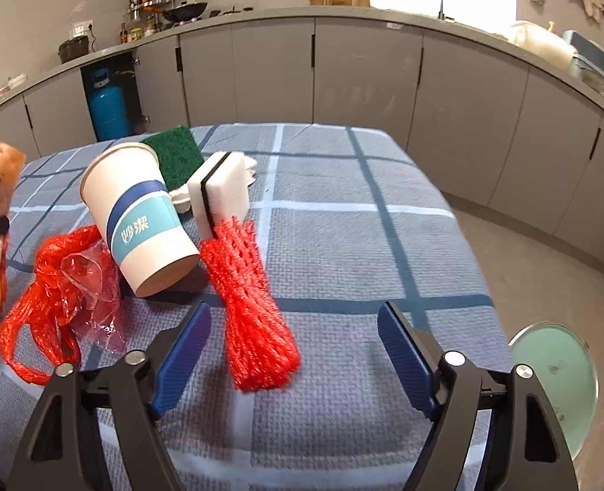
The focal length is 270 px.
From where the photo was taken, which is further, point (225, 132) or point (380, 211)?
point (225, 132)

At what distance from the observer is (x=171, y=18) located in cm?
110.7

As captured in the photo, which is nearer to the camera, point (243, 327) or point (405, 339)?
point (405, 339)

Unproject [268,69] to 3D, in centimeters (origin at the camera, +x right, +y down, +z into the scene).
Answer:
(-14.6, -78.6, 101.7)

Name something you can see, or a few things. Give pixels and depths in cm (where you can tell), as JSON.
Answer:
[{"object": "blue checked tablecloth", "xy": [358, 254], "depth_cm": 19.9}, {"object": "green-lidded bin", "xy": [554, 380]}, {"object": "white sponge", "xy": [222, 191], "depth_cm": 17.1}, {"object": "blue gas cylinder", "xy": [108, 109], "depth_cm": 128.1}, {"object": "red net bag", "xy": [248, 298]}]

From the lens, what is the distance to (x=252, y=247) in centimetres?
16.7

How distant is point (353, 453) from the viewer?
10.1 cm

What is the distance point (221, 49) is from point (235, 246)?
4.374 feet

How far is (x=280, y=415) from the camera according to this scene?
4.59 inches

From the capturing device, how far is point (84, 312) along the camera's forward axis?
126 millimetres

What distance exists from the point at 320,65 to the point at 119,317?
111.8 centimetres

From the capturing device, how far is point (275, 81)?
41.09 inches

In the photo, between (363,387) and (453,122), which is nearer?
(363,387)

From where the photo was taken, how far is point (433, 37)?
0.655 metres

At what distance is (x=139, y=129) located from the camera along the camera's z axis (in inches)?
63.60

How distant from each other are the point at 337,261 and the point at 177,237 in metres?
0.111

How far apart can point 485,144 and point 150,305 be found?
1140mm

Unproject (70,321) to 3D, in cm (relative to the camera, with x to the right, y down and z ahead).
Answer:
(-14.6, 5.0, 11.8)
